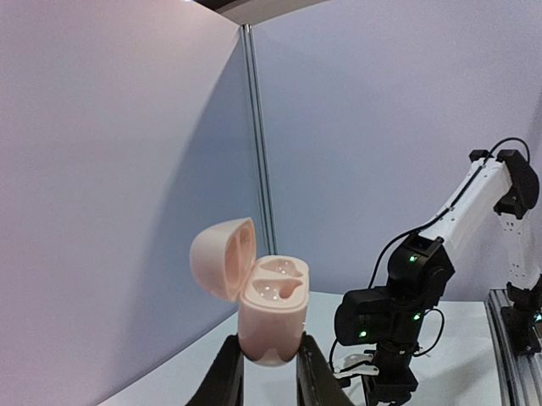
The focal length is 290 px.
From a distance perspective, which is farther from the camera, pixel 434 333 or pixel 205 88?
pixel 205 88

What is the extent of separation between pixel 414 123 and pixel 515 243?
17.26 inches

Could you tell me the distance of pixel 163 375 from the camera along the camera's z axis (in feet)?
1.734

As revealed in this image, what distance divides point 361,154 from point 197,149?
0.463 meters

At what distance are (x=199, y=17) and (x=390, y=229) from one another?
2.775ft

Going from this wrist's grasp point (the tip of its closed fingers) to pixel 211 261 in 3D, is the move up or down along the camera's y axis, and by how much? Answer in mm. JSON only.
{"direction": "up", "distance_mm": 35}

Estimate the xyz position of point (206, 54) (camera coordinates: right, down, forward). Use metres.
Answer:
(-0.181, -0.419, 0.751)

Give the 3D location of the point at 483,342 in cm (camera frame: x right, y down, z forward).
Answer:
(48.1, 31.9, 46.7)

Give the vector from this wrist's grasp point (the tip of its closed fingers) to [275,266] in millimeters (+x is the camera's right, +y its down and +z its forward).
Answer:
(2, -28, 15)

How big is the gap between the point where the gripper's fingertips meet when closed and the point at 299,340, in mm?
15

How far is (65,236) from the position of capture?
1.393 ft

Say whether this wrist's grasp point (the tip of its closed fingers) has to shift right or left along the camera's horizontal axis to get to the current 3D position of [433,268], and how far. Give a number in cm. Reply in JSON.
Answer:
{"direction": "right", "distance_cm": 20.1}

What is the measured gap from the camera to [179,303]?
0.653 meters

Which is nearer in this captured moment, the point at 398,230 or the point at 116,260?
the point at 116,260

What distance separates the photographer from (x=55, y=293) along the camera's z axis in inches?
15.55

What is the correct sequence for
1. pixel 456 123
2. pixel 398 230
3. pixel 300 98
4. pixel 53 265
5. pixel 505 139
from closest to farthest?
pixel 53 265
pixel 505 139
pixel 456 123
pixel 398 230
pixel 300 98

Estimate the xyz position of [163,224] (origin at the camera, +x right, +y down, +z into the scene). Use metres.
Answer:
(-0.240, 0.057, 0.626)

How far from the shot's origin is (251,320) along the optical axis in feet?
0.258

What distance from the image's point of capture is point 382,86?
74.2cm

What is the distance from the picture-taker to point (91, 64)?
0.452 m

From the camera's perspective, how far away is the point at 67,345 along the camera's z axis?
1.300ft

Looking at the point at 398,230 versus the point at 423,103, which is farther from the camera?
the point at 398,230

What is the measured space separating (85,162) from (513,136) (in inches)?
39.75

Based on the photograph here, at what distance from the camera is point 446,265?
315mm

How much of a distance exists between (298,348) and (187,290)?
25.81 inches

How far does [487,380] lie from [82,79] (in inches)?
37.79

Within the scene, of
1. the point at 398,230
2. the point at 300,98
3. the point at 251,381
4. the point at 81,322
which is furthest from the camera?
the point at 300,98
